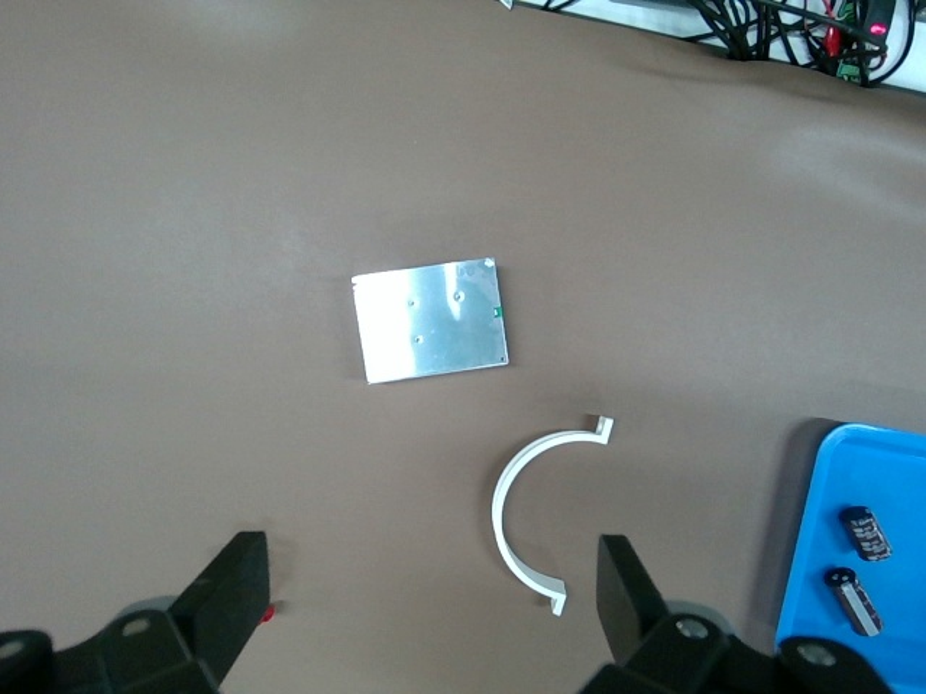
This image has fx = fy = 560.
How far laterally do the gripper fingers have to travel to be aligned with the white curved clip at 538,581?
Right: 7.9 cm.
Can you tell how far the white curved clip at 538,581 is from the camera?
54.6 cm.
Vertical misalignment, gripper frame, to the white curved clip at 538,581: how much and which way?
Down: 19.4 cm.
